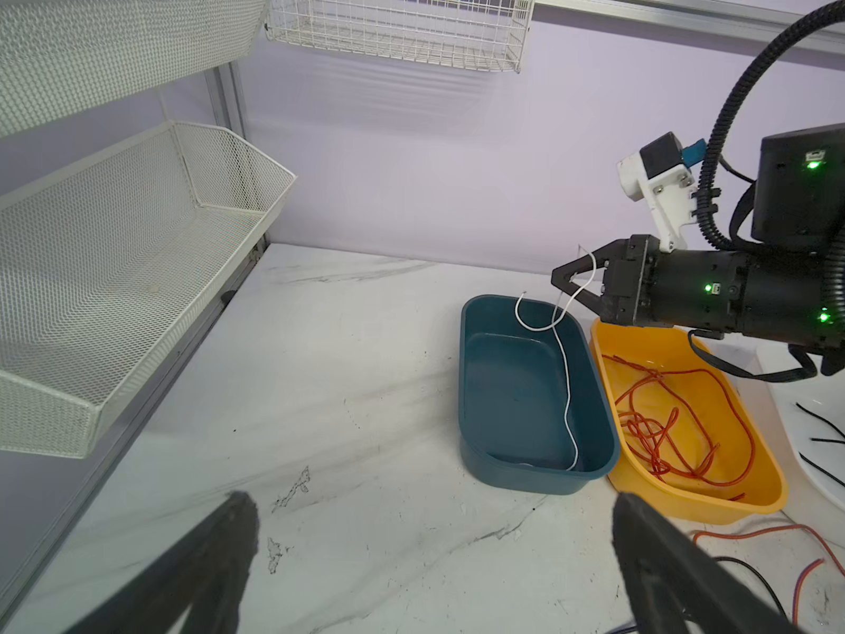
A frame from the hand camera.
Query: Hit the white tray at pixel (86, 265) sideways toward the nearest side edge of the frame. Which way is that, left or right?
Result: left
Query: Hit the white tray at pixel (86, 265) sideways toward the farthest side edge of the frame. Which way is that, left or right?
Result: right
